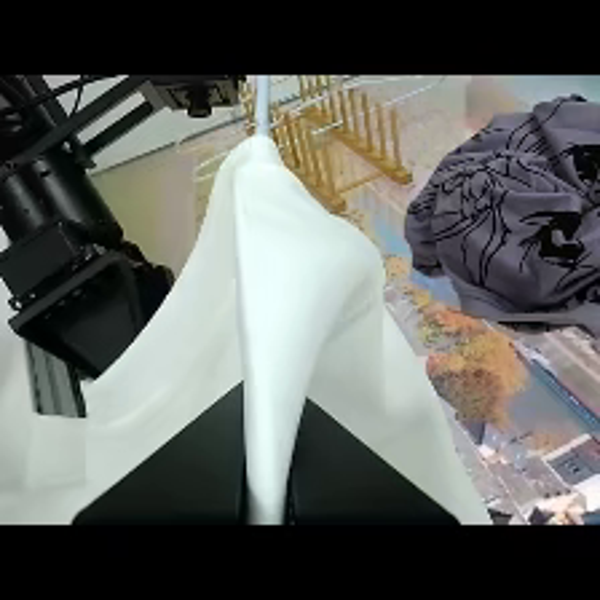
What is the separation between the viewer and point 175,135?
124.2 cm

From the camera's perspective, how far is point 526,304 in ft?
1.915

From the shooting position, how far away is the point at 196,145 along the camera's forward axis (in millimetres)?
1136

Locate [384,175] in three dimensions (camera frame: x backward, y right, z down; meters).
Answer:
(-0.886, 0.181, -0.225)

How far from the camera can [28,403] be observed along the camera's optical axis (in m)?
0.681

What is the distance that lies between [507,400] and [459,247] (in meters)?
0.164

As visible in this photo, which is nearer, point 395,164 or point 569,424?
point 569,424

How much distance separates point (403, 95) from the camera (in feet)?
3.580

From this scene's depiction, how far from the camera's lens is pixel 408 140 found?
3.128 feet

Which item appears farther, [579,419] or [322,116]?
[322,116]

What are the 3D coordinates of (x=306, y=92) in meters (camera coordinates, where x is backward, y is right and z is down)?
(-1.163, 0.090, -0.452)

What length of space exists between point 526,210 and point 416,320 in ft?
0.487

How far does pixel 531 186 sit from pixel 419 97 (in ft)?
1.841

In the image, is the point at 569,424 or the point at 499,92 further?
the point at 499,92

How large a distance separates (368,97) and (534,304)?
0.662 meters

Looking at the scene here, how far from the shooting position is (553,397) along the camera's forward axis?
0.531m

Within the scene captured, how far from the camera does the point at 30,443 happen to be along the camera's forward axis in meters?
0.563

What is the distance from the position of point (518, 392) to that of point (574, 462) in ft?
0.264

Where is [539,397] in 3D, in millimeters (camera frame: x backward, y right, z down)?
(-534, 244, 58)

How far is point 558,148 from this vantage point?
1.986 ft

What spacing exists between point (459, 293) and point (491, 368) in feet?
0.336
